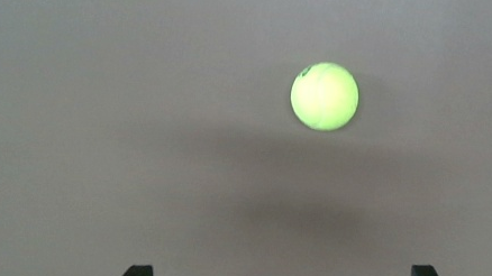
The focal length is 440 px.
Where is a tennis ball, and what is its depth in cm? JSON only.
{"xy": [324, 94], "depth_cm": 40.1}
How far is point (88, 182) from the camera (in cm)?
48.3
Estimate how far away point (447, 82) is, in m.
0.45
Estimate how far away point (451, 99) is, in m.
0.45
